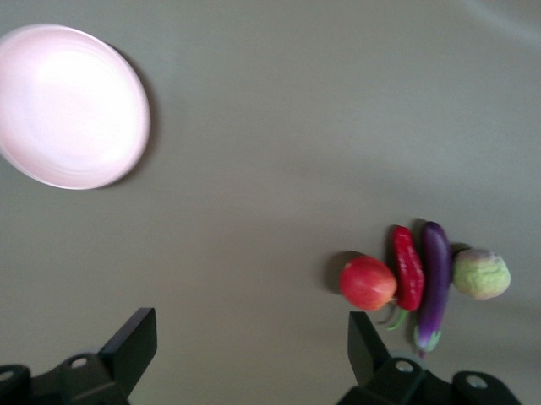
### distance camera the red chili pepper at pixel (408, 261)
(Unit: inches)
18.8 inches

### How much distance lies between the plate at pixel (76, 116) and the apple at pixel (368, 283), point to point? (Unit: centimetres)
45.1 centimetres

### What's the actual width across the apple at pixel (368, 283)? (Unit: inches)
3.0 inches

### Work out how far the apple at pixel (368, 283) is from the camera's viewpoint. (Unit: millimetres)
455 millimetres

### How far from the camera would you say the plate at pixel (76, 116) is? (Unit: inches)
16.7 inches

